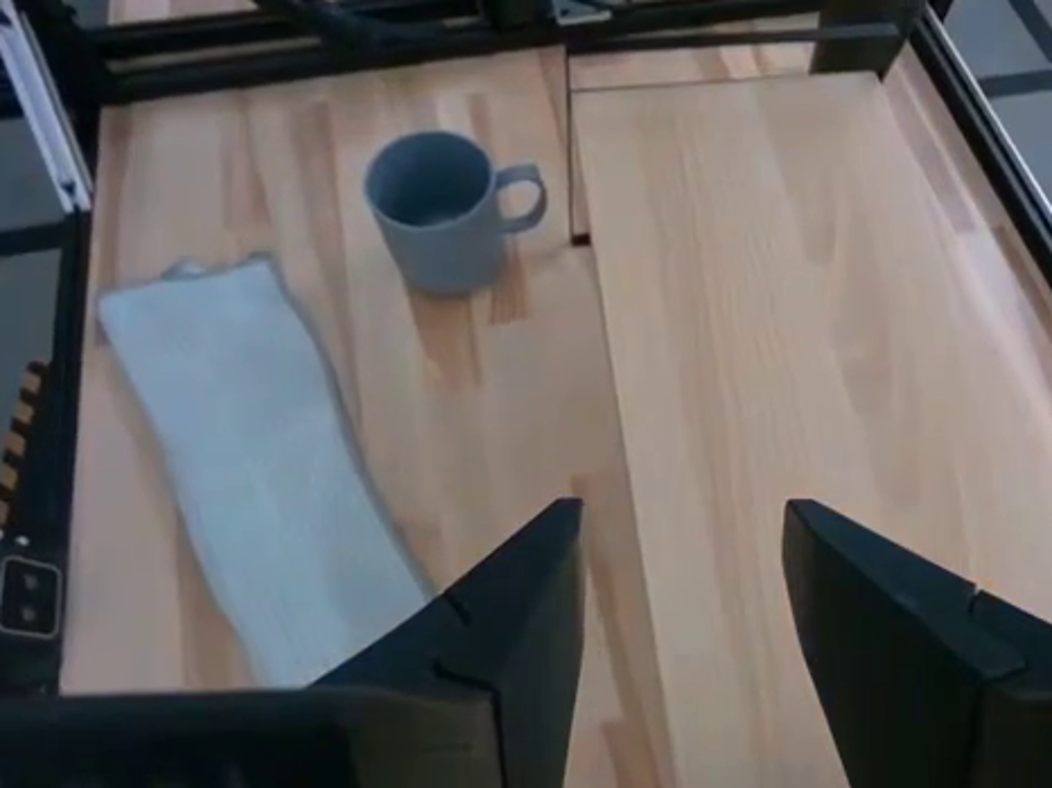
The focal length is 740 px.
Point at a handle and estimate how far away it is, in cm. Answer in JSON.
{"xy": [518, 172], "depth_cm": 52.1}
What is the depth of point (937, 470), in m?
0.354
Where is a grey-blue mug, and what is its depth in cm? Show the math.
Pixel: (434, 179)
Endpoints: (432, 132), (491, 281)
Span in the image = sqrt((491 - 432)^2 + (281 - 132)^2) = 160 px
Physical span: about 10.9 cm
Distance = focal length * physical span / span in the image = 740 * 10.9 / 160 = 50.4 cm
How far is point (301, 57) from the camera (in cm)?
63.4
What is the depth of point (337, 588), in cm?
44.4
